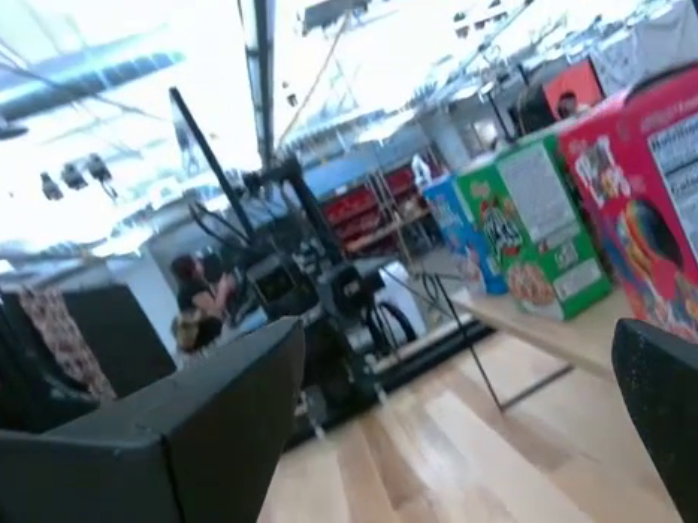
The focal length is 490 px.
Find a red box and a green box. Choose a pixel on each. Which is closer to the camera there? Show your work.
Red box: at (665, 159), depth ≈ 17.7 cm
Green box: at (511, 186), depth ≈ 31.3 cm
Comparison: 17.7 < 31.3
Answer: red box
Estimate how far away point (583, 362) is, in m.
0.277
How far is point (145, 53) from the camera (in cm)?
318.1
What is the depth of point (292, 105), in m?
3.805
